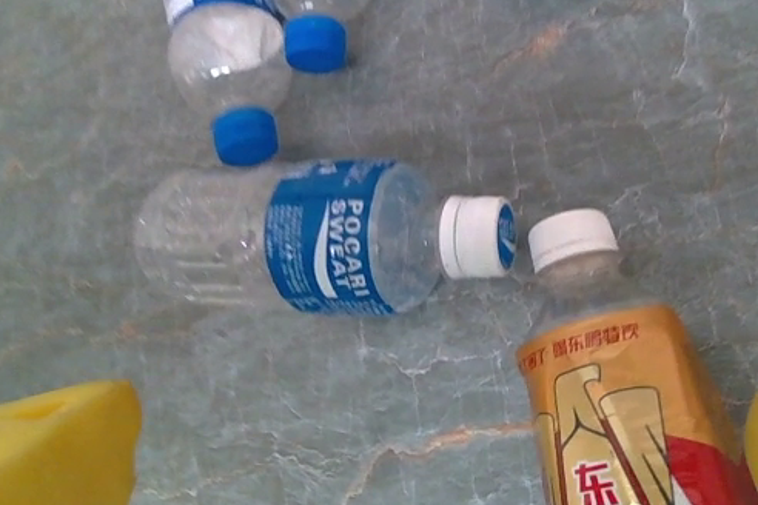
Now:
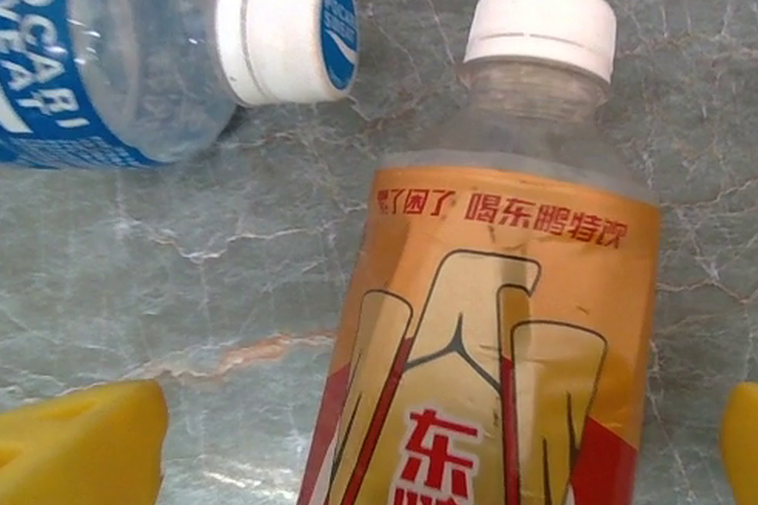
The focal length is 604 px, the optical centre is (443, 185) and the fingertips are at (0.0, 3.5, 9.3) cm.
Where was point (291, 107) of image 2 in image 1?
[476, 278]
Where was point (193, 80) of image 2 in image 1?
[421, 265]
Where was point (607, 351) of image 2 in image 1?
[660, 393]
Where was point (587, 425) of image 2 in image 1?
[666, 439]
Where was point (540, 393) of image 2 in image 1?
[628, 430]
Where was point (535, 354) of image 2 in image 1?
[616, 411]
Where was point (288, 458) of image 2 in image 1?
out of view
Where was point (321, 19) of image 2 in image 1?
[497, 232]
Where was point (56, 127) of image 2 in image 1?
[352, 295]
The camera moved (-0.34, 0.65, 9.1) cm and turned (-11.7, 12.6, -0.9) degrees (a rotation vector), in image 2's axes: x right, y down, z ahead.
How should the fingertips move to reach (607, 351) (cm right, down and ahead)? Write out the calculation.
In image 1: (660, 393)
Lens distortion: small
Without the rotation = (660, 393) rotated by (11.7, -12.6, 0.9) degrees = (510, 257)
Parallax in x = 510 - 607 = -97 px
Pixels from centre = 510 - 443 = 67 px
Depth = (focal length * move right - pixels from centre * move ahead) / parallax = (604 * (-0.34) - 67 * 9.1) / (-97) = (-205.36 - 609.7) / (-97) = -815.06 / (-97) = 8.4 cm
Right of the camera = (x - centre x) * depth / focal length = (607 - 443) * 8.4 / 604 = 2.3 cm
Down from the camera = (y - centre y) * depth / focal length = (351 - 185) * 8.4 / 604 = 2.3 cm
Offset = (right, down, depth) - fingertips = (2.3, 2.3, 8.4) - (0.0, 3.5, 9.3) = (2.3, -1.2, -0.9) cm
Between the fingers? maybe
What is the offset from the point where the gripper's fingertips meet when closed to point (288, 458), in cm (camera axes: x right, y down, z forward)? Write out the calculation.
In image 1: out of view, so can't triangulate
Depth by eye: about 15.4 cm
Right of the camera = (x - centre x) * depth / focal length = (288 - 443) * 15.4 / 604 = -4.0 cm
Down from the camera = (y - centre y) * depth / focal length = (458 - 185) * 15.4 / 604 = 7.0 cm
Offset = (right, down, depth) - fingertips = (-4.0, 7.0, 15.4) - (0.0, 3.5, 9.3) = (-4.0, 3.5, 6.1) cm
Between the fingers? no
